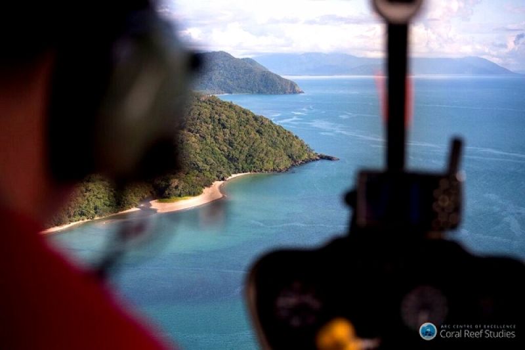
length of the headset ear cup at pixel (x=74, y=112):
0.095 m
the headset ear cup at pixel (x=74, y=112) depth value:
0.677 m
